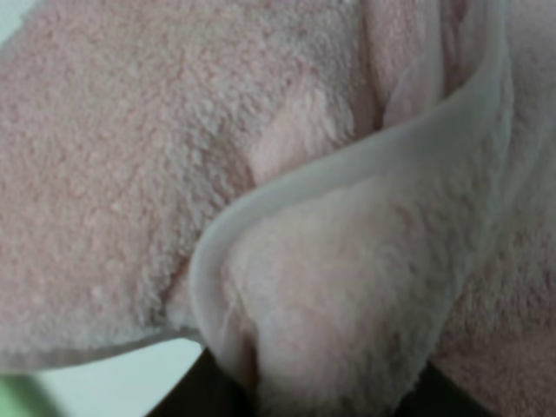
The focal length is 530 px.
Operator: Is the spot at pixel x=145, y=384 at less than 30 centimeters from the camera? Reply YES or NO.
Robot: YES
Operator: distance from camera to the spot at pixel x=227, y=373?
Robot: It's about 9.2 centimeters away.
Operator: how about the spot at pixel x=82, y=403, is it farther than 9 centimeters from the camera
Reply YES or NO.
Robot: YES
